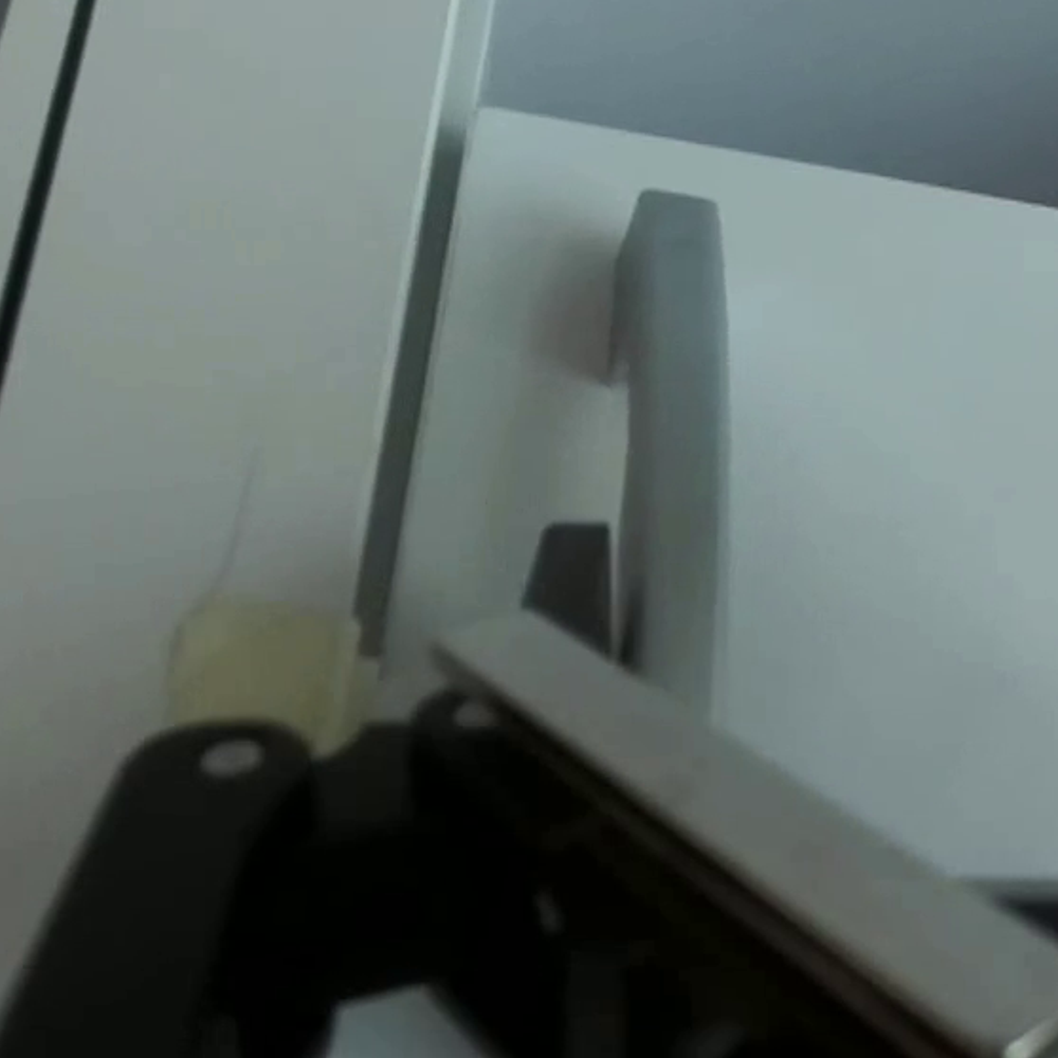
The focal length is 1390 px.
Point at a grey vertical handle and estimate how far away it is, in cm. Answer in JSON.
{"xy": [674, 435], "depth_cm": 17.5}
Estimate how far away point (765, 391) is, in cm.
21.6
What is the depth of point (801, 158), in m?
0.377
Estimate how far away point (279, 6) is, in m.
0.227
